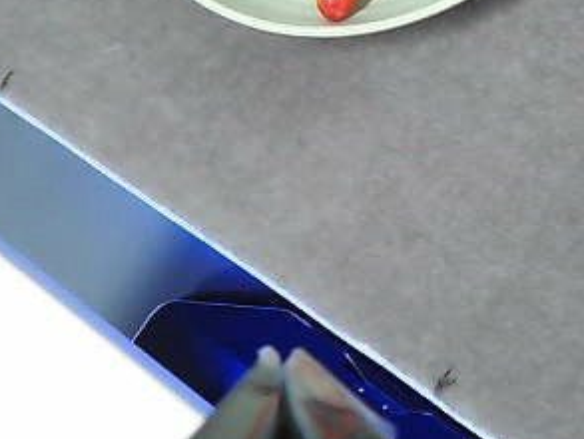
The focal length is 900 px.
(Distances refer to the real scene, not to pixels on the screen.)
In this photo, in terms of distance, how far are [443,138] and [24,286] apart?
0.575ft

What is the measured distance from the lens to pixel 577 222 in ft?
0.997

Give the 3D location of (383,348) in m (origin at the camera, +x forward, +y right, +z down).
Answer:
(0.316, 0.032, 0.045)

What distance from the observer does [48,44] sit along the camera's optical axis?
380mm

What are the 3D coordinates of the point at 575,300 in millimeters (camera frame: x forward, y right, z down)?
(300, 94, 27)

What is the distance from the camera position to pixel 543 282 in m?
0.304

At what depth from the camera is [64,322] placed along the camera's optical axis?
353 mm

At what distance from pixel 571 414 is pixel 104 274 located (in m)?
0.971

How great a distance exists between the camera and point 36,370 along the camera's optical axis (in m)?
0.352

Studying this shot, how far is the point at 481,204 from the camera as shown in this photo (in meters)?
0.315

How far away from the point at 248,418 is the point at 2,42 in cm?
31.8

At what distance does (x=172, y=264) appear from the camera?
117.6cm

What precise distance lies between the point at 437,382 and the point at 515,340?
0.030m

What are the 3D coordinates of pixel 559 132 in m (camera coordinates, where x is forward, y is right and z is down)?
(0.311, 0.092, -0.030)

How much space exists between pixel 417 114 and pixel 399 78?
16 millimetres

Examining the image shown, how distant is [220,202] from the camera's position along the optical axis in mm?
344

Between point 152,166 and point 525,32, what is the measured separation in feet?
0.492

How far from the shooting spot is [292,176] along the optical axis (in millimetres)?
338
